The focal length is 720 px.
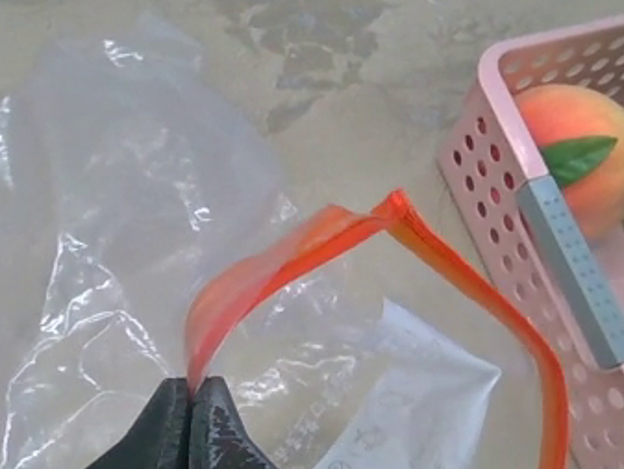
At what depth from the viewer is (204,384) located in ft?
0.44

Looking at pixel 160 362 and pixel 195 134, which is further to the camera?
pixel 195 134

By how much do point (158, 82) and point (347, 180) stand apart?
0.11 m

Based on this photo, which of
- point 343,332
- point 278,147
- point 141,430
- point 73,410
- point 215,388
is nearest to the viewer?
point 141,430

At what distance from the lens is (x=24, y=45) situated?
14.60 inches

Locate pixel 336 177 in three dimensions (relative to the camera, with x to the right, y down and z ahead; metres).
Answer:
(0.012, -0.029, 0.381)

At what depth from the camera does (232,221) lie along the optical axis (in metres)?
0.35

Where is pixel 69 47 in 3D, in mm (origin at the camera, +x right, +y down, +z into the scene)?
(-129, -99, 375)

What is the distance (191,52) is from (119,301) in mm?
147

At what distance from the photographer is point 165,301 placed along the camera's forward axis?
1.083 feet

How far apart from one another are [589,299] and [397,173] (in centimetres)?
13.3

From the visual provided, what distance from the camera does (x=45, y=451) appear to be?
0.29 m

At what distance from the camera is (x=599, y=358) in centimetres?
29.0

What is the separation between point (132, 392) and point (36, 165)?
0.12 meters

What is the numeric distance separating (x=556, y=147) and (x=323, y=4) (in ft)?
0.56

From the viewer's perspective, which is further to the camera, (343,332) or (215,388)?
(343,332)

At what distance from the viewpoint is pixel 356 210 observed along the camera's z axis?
371 millimetres

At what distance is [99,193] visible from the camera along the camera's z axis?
1.111 ft

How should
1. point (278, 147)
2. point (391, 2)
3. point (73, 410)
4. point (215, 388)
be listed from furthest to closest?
1. point (391, 2)
2. point (278, 147)
3. point (73, 410)
4. point (215, 388)

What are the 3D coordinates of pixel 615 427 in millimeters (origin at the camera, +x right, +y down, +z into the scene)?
(123, 79, 304)

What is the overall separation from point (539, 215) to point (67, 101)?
0.23 meters

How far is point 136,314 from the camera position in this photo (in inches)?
12.81

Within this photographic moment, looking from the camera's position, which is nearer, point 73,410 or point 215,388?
point 215,388
